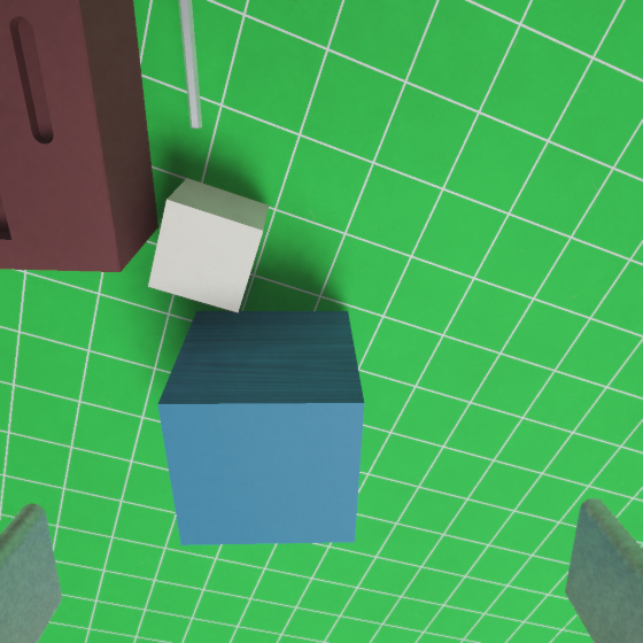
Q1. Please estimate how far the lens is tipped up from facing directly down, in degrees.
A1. 28°

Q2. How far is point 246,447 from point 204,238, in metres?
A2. 0.07 metres

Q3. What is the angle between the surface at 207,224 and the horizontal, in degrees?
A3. 0°

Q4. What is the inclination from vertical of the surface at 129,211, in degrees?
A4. 0°

